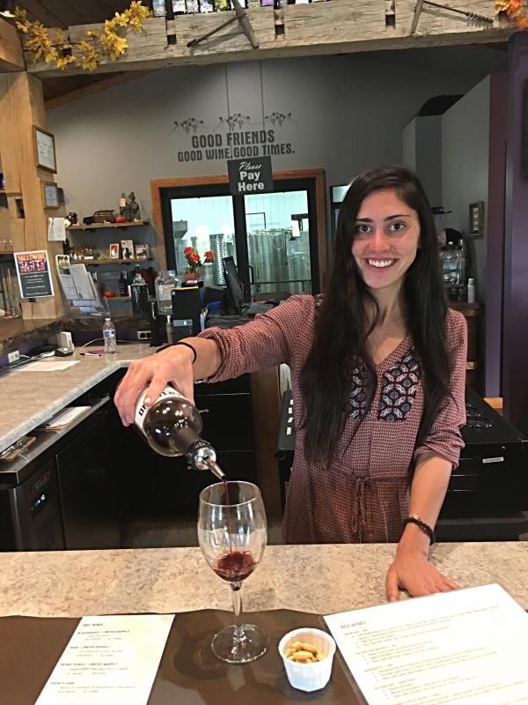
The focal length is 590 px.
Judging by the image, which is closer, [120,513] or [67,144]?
[120,513]

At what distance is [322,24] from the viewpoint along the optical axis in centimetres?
318

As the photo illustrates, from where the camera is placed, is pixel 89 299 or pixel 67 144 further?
pixel 67 144

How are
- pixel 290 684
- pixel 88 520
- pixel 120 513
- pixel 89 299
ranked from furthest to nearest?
1. pixel 89 299
2. pixel 120 513
3. pixel 88 520
4. pixel 290 684

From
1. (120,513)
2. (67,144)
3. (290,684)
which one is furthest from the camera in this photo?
(67,144)

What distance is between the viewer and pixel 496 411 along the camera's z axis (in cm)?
253

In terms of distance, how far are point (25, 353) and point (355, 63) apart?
16.9 feet

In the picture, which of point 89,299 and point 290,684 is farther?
point 89,299

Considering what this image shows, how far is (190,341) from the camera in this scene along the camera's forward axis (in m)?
1.28

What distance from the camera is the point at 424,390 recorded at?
56.0 inches

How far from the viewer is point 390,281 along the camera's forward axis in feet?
4.60

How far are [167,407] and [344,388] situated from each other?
567 mm

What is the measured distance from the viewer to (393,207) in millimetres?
1364

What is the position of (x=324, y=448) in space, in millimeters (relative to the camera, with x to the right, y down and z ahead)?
(148, 234, 1453)

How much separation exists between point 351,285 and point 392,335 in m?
0.16

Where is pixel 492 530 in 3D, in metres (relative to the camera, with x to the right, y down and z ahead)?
(0.84, 0.65, 2.18)

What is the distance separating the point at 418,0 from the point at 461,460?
90.3 inches

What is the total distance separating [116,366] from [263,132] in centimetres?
465

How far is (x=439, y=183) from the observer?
5.88 meters

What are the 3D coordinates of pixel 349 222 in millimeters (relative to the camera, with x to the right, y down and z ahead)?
(204, -309, 1410)

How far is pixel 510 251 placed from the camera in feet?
11.7

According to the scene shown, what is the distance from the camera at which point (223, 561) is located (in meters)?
0.81

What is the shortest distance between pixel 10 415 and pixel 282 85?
576 centimetres
